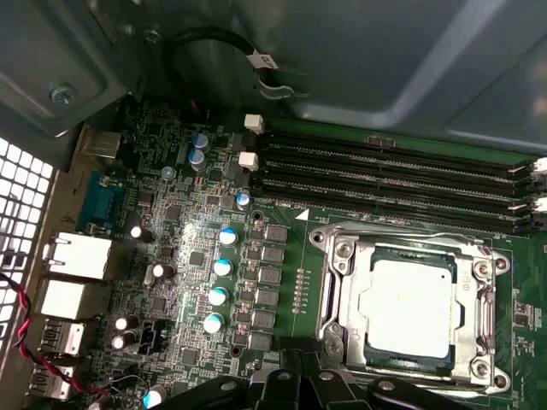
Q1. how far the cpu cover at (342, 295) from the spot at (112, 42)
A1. 14.1 centimeters.

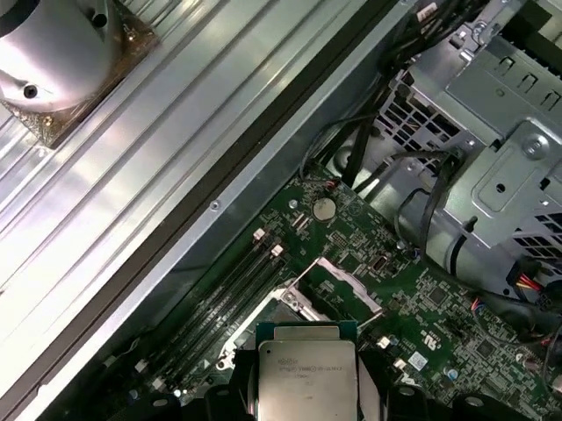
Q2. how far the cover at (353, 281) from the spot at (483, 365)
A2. 13.0 centimeters.

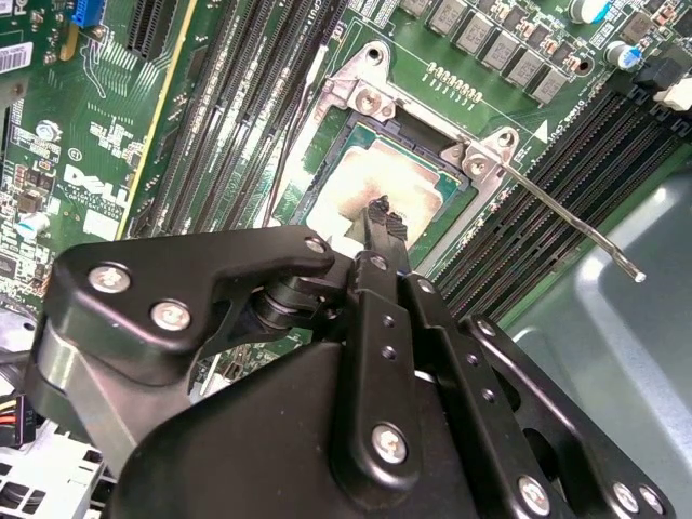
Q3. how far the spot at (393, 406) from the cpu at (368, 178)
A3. 10.3 centimeters.

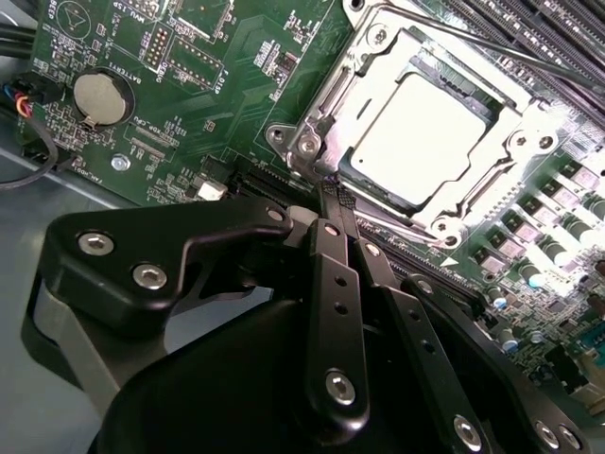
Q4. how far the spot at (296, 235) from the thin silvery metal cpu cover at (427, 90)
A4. 7.4 centimeters.

